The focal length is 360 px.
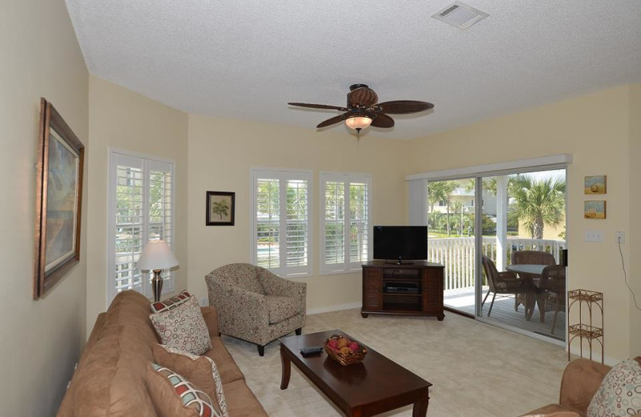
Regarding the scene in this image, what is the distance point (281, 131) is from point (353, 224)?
187 centimetres

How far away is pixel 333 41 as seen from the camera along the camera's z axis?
2.76 metres

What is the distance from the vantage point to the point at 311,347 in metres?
2.97

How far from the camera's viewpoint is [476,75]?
136 inches

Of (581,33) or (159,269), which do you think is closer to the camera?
(581,33)

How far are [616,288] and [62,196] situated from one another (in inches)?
194

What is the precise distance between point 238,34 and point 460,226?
4365 millimetres

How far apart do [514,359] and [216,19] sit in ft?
13.8

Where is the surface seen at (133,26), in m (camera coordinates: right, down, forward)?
(-1.32, -1.29, 2.56)

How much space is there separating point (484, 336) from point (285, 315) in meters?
2.53

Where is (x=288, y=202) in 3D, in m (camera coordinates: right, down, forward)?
(-0.47, -0.09, 5.41)

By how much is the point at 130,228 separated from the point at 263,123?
92.4 inches

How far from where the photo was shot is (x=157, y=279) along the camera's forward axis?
3613mm

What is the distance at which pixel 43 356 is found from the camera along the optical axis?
72.9 inches

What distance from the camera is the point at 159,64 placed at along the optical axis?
3223mm

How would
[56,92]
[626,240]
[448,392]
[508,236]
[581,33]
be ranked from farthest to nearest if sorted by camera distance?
1. [508,236]
2. [626,240]
3. [448,392]
4. [581,33]
5. [56,92]

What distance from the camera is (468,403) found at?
9.64 feet

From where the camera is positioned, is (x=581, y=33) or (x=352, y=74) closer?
(x=581, y=33)

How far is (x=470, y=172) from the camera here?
17.2 ft

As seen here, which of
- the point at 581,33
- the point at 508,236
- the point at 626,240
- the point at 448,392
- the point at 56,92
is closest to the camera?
the point at 56,92

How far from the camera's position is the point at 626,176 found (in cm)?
369

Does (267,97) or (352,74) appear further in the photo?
(267,97)

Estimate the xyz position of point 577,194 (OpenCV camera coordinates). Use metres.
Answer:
(2.90, -0.16, 4.10)
